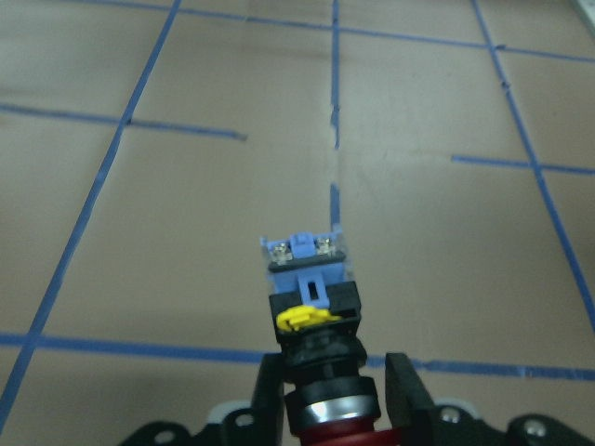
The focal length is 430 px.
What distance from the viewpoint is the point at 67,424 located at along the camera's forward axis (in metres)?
0.298

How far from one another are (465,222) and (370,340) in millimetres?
172

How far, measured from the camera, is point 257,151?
18.72 inches

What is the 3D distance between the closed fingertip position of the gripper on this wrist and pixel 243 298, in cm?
21.7

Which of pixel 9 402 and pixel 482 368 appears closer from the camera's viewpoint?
pixel 9 402

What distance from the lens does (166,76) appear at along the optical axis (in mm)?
539

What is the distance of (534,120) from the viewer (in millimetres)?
561

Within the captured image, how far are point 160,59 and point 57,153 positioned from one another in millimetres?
193

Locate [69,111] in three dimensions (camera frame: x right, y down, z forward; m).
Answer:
(-0.260, -0.128, 0.485)

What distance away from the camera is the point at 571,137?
1.796 ft

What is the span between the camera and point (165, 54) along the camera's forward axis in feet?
1.855

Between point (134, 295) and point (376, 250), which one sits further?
point (376, 250)

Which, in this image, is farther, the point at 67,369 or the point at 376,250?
the point at 376,250

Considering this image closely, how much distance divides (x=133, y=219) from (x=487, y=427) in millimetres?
366

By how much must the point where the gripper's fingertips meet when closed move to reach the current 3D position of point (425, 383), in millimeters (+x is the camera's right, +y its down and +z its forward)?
(86, 67, 179)

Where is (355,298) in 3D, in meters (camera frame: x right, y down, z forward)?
(0.019, 0.026, 0.150)

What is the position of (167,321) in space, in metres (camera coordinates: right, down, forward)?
(-0.107, 0.078, 0.350)

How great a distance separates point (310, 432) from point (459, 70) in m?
0.618

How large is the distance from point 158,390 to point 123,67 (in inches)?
16.04

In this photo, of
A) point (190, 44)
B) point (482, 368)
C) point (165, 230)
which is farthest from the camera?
point (190, 44)

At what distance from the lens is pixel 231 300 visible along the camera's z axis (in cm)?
36.6

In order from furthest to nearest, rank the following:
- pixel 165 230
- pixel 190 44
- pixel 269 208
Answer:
pixel 190 44 → pixel 269 208 → pixel 165 230

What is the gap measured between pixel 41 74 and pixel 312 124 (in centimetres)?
33.2

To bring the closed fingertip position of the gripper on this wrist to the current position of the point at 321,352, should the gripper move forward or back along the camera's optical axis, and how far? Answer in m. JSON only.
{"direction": "back", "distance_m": 0.021}

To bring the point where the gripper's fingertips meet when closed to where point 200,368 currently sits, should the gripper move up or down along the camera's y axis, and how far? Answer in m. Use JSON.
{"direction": "down", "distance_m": 0.053}

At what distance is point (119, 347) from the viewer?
33.3 centimetres

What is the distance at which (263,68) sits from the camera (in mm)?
569
